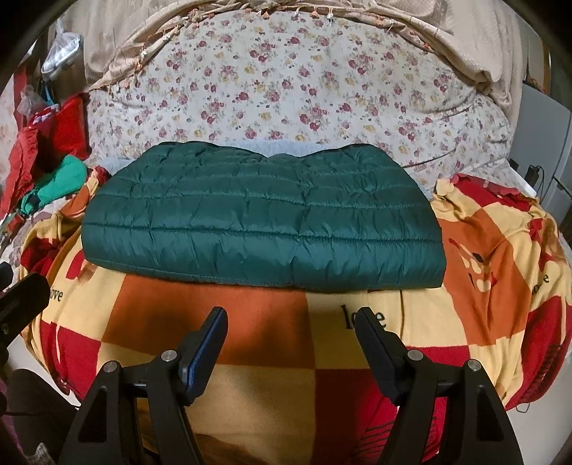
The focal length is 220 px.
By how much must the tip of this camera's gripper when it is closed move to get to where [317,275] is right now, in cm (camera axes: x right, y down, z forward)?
(2.6, -1.5, 6.8)

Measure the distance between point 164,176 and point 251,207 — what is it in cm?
15.4

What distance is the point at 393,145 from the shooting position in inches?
18.18

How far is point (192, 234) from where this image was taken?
195 millimetres

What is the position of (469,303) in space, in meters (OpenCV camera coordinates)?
(0.252, 0.070, 0.223)

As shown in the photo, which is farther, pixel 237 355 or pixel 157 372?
pixel 237 355

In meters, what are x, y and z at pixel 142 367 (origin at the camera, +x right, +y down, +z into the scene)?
(-0.061, 0.048, 0.069)

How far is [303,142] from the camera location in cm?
45.9

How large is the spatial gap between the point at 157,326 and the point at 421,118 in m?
0.751

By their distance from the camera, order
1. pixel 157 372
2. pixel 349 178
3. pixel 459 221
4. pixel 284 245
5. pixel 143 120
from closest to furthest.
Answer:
pixel 157 372 → pixel 284 245 → pixel 349 178 → pixel 459 221 → pixel 143 120

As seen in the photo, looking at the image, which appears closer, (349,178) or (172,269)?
(172,269)

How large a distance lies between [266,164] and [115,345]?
298 mm

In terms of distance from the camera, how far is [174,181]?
0.242 meters

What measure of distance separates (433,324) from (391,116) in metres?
0.524

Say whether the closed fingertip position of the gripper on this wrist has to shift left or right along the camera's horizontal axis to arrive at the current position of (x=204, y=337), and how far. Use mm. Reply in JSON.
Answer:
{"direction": "left", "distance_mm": 38}

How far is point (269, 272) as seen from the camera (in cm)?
19.8

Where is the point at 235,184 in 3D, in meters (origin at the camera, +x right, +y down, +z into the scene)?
(-0.057, -0.075, 0.228)

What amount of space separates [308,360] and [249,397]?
0.068 meters

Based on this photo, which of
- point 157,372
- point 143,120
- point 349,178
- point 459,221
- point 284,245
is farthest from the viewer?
point 143,120

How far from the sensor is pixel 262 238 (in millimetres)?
193

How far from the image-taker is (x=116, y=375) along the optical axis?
0.183ft

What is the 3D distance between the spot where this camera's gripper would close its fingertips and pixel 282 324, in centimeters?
10.2

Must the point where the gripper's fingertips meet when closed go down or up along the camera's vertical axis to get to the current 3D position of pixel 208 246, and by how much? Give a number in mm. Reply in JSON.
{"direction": "up", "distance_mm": 42}

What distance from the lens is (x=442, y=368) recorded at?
6.3 cm

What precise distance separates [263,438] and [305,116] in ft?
1.923

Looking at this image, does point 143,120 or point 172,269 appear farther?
point 143,120

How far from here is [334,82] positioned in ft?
1.389
